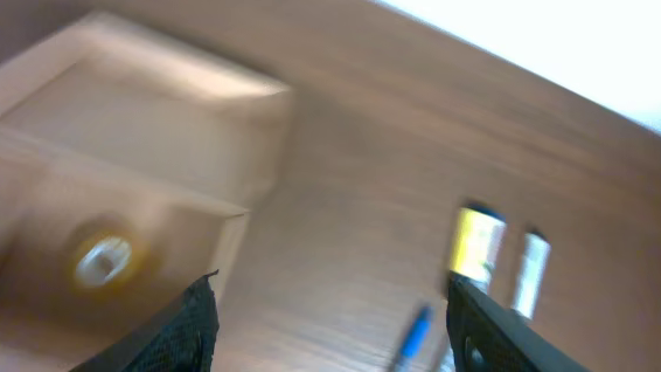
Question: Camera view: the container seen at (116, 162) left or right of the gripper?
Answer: left

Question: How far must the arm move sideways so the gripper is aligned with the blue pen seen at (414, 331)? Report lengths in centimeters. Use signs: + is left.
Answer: -8.4

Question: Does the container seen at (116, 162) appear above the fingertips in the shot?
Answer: Yes

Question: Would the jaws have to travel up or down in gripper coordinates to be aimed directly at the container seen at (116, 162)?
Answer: down

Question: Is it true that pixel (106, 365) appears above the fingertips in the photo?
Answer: No

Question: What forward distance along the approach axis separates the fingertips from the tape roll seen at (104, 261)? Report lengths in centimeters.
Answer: 19.4

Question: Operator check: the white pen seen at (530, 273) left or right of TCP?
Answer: right

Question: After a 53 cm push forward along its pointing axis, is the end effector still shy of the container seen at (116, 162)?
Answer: No

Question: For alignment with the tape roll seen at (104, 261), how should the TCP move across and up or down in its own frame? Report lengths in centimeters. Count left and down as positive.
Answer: (20.6, 15.0)

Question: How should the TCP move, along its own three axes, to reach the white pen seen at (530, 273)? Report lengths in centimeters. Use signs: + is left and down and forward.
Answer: (-23.2, 23.7, 28.2)

